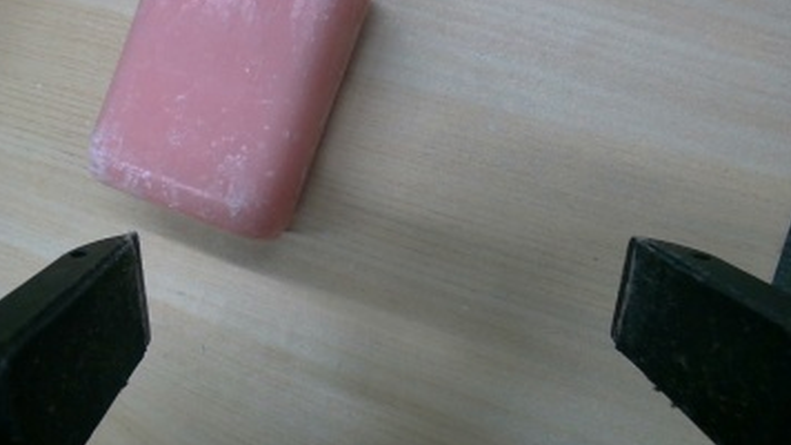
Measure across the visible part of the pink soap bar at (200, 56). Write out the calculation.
True size ≈ 5.2 cm
Endpoints: (131, 32), (330, 103)
Size in pixels = √((330 − 131)² + (103 − 32)²) = 211 px
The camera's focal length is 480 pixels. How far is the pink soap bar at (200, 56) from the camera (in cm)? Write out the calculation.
Distance from the camera = focal length × true size / size in pixels = 480 × 5.2 / 211 = 11.8 cm
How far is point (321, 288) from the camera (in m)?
0.138
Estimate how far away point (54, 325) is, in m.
0.064
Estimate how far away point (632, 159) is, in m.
0.123
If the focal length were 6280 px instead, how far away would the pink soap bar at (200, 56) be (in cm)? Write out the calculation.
Distance from the camera = focal length × true size / size in pixels = 6280 × 5.2 / 211 = 154.8 cm
